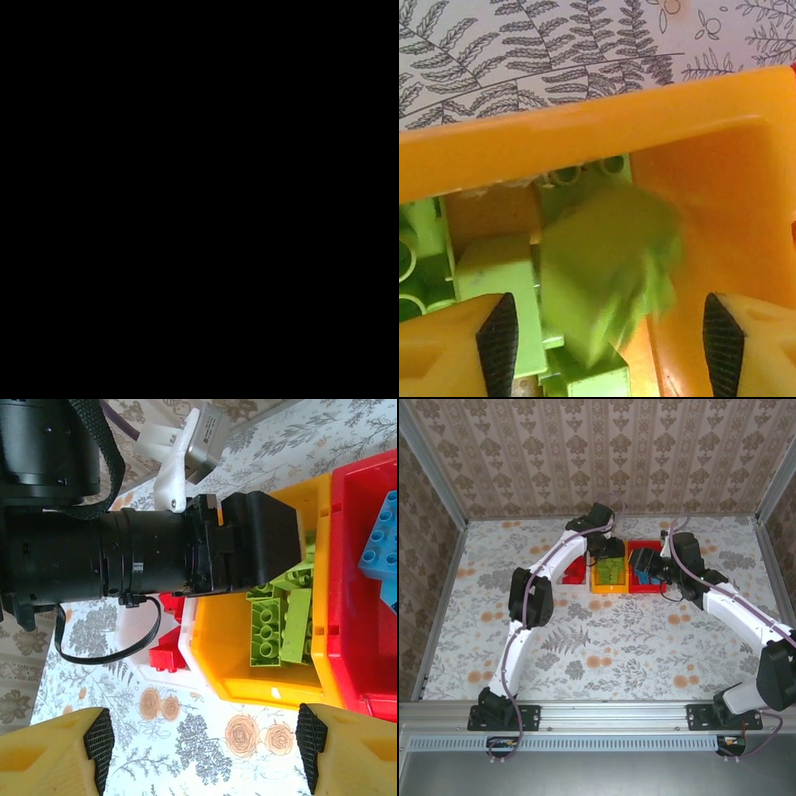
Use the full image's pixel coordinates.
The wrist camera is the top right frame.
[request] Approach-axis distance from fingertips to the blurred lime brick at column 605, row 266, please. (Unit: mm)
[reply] 20 millimeters
